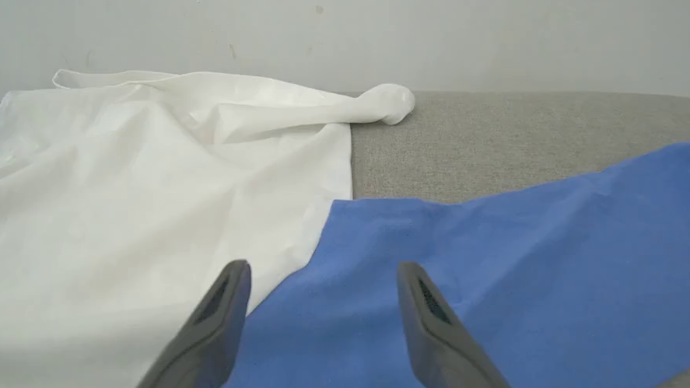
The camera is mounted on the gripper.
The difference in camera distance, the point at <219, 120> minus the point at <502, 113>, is -5.2 centimetres.
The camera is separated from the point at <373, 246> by 18.2 centimetres.
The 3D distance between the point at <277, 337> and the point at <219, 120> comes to 19.9 centimetres.
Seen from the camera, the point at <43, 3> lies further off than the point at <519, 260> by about 31.8 centimetres.
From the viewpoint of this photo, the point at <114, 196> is 24.5 centimetres away.
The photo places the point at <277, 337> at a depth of 15.3 centimetres.
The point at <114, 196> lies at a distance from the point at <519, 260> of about 24.7 centimetres.
